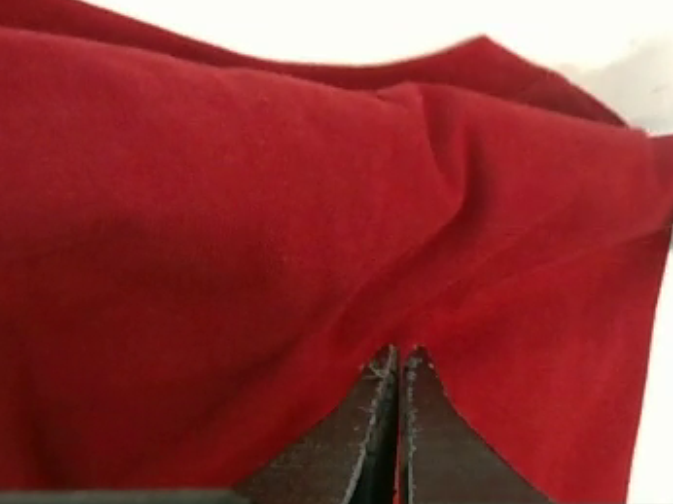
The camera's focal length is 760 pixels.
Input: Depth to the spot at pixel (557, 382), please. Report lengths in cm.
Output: About 20.8 centimetres.
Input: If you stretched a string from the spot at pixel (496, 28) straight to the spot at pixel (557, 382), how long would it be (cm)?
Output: About 10.2 centimetres.
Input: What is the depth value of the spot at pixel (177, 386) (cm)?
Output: About 17.1 centimetres.
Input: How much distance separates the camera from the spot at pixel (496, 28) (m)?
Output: About 0.212 metres.
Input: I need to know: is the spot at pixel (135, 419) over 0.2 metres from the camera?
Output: No.
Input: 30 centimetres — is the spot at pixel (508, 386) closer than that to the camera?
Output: Yes.
